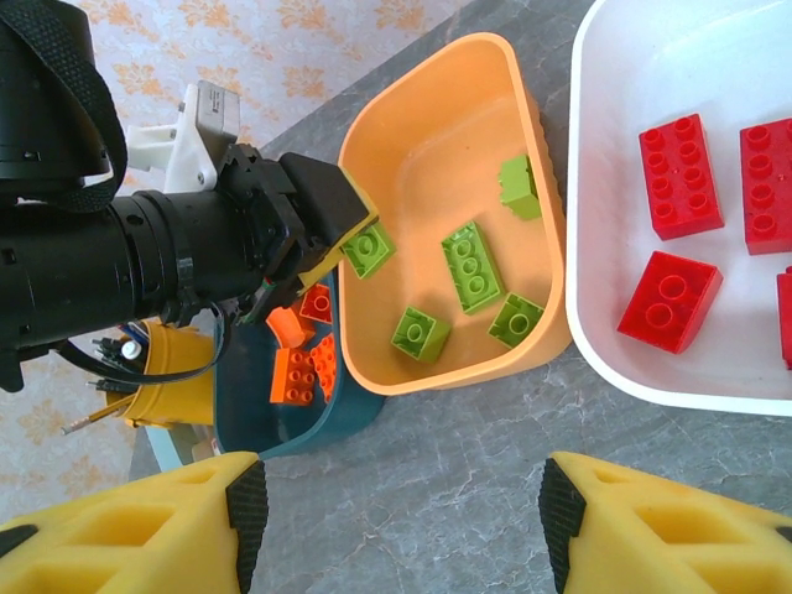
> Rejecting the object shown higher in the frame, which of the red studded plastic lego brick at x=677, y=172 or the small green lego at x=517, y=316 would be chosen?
The small green lego.
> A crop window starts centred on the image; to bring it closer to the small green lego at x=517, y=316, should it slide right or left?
Right.
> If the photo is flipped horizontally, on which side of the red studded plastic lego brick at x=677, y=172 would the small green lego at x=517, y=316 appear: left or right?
Right.
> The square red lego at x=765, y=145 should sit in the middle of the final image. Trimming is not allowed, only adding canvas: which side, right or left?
Right.
